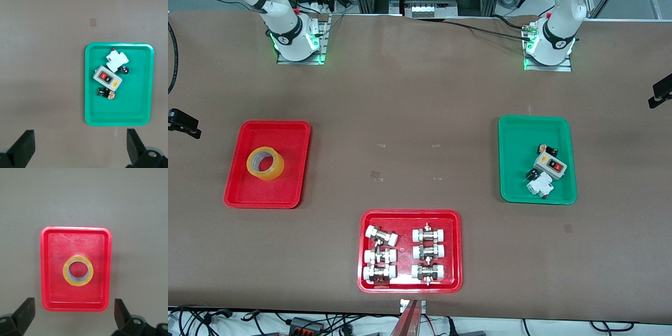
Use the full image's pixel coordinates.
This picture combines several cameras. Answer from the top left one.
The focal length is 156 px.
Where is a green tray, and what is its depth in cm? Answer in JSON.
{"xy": [94, 111], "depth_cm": 63.9}
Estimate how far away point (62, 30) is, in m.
0.596
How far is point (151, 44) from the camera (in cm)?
61.4
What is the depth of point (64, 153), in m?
0.664
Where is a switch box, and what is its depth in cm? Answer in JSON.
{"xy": [107, 78], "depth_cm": 56.9}
